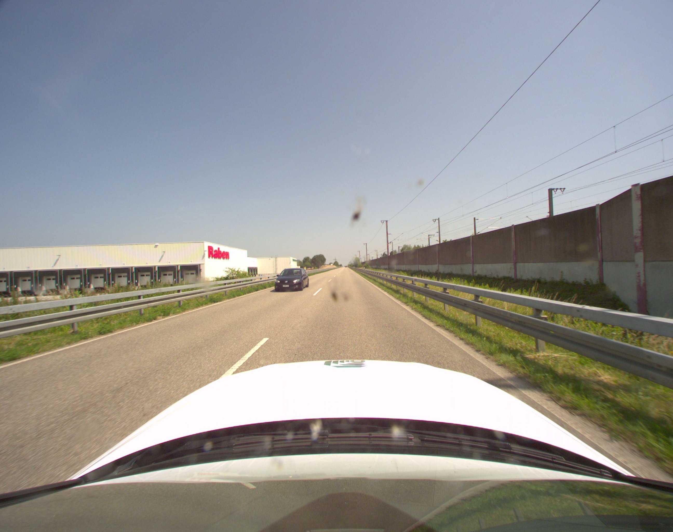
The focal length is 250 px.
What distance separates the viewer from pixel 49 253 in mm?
45049

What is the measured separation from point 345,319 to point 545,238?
1187 centimetres

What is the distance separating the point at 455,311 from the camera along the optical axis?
8.35 metres

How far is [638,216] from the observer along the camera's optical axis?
24.1 ft

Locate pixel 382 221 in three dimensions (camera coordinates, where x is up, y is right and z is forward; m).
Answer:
(10.20, 9.73, 59.95)

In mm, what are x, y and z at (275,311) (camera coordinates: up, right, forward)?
(-1602, -2271, 8760)

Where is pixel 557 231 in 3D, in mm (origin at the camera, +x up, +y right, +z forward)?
(1527, 10263, 11923)

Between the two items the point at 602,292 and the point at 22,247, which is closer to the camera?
the point at 602,292

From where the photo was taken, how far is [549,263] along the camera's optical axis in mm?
12455

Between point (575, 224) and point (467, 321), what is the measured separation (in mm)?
8646

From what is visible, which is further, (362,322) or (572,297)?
(572,297)

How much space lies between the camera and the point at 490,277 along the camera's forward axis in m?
17.5

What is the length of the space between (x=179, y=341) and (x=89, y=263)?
58.3 metres

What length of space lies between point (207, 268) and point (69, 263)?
23597 mm

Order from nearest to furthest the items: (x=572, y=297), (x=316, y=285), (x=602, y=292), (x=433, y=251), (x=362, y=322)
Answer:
(x=362, y=322)
(x=602, y=292)
(x=572, y=297)
(x=316, y=285)
(x=433, y=251)

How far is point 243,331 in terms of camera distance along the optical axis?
6.09 metres

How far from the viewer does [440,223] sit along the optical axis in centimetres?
5958

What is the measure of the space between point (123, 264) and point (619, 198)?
61.4 metres

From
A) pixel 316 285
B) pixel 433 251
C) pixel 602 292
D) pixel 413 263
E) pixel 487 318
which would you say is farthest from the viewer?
pixel 413 263

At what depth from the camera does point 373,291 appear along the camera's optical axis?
1492 cm

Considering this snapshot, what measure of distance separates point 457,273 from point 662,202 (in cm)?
1622

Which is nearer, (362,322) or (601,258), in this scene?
(362,322)

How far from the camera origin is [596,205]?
9977mm
